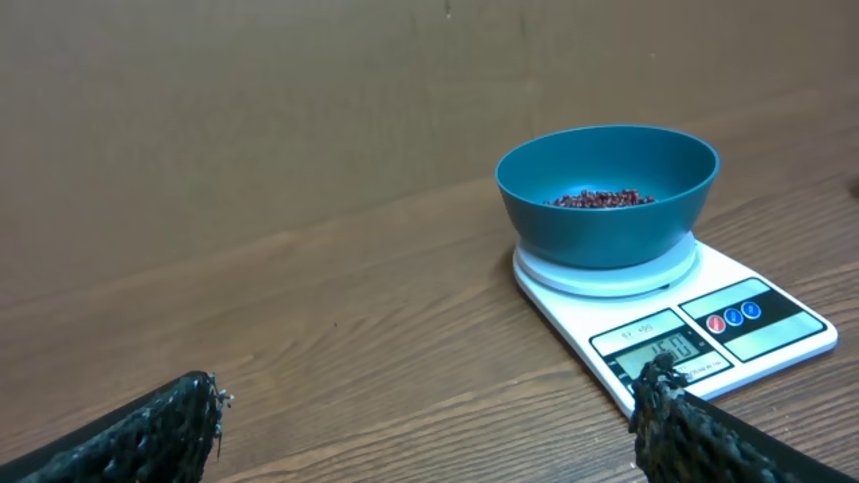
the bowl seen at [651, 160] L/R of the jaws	Right.
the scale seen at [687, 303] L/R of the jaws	Right.
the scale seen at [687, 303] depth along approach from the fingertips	19 cm.
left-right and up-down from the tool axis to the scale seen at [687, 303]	Right by 18 cm, down by 10 cm.
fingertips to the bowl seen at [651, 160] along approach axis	31 cm.
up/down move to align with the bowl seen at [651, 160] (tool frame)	Down by 3 cm.
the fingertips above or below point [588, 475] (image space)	Above.
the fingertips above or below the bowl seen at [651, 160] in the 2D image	Below.
